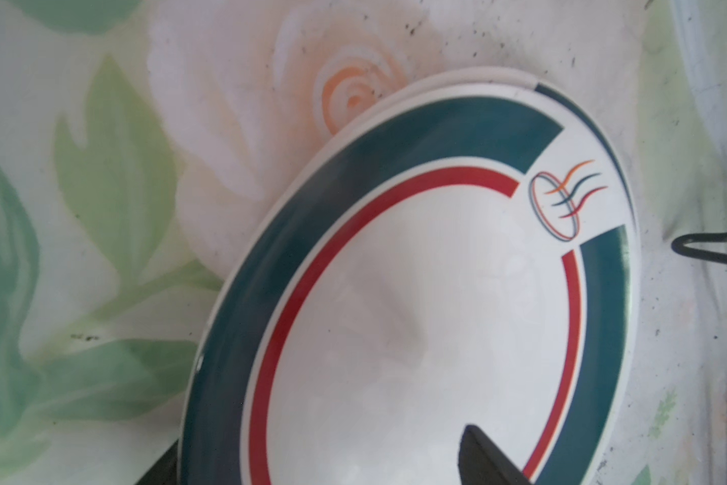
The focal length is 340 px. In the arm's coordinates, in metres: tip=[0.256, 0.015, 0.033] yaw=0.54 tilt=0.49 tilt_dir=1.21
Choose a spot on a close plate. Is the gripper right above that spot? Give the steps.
Close plate: at (425, 301)
Spot straight below the gripper: (311, 416)
Gap right in the picture ≈ 0.043 m
Gap up in the picture ≈ 0.030 m
Picture right, in the arm's axes = (cos(yaw), sin(yaw)) = (cos(0.54), sin(0.54)) = (0.858, 0.514)
Picture up, in the arm's axes = (-sin(yaw), cos(yaw)) = (-0.514, 0.858)
Move = gap right * picture right + gap up * picture up = 0.043 * (0.858, 0.514) + 0.030 * (-0.514, 0.858) = (0.021, 0.048) m
New position = tip + move = (0.256, 0.015) + (0.021, 0.048) = (0.277, 0.063) m
Distance to move = sqrt(0.021^2 + 0.048^2) = 0.052 m
Lined up (within 0.02 m)? 0.052 >= 0.02, so no
